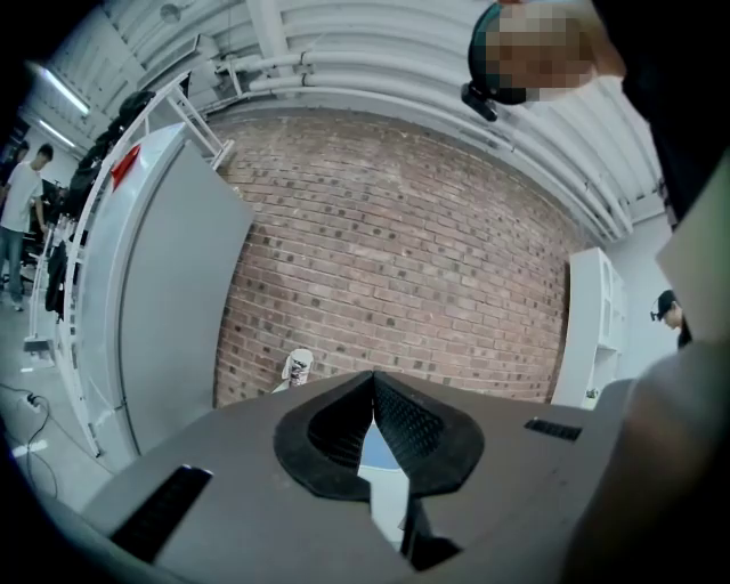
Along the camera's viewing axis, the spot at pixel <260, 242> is thirty-one inches out.
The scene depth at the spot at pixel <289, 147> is thirty-four inches.
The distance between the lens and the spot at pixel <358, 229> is thirty-two inches.
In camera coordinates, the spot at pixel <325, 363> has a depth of twenty-nine inches.
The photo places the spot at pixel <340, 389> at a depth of three inches.
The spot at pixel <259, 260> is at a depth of thirty inches.
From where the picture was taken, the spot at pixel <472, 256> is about thirty-three inches away.
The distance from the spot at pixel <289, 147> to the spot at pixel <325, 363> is fifty-one inches.
